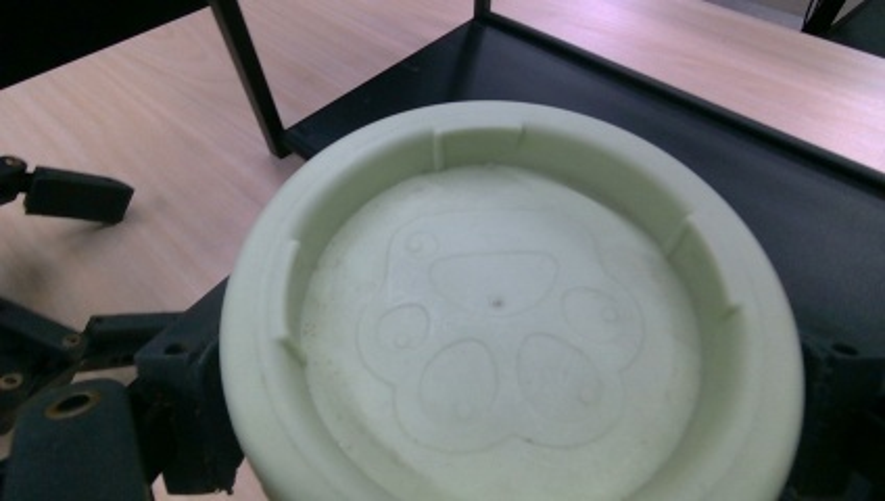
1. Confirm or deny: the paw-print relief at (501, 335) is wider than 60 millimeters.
nope
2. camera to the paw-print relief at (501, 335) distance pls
0.070 meters
